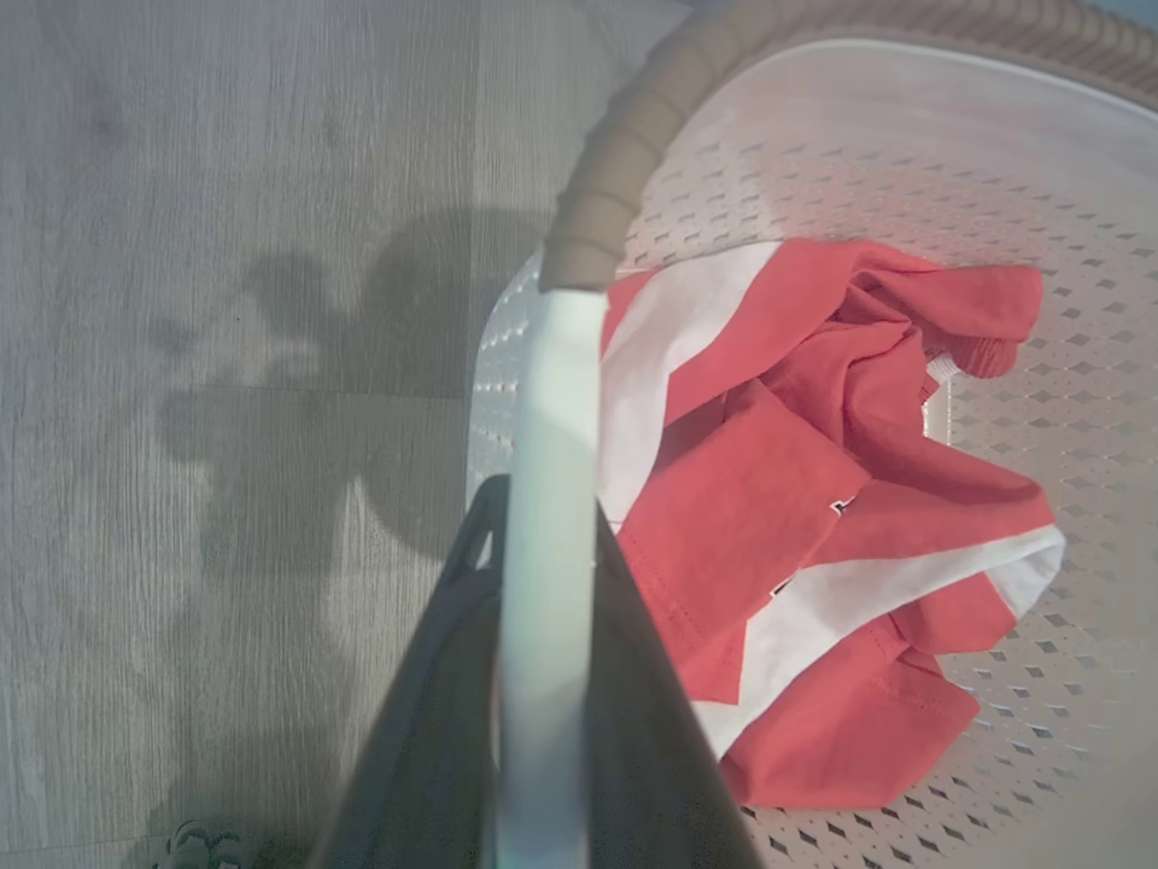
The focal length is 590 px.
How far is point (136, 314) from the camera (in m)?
0.378
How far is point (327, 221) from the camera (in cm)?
41.3
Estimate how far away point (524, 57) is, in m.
0.456
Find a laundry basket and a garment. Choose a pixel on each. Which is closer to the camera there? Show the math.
Laundry basket: at (971, 130), depth ~ 14.0 cm
Garment: at (842, 550), depth ~ 18.1 cm
Comparison: 14.0 < 18.1
Closer: laundry basket
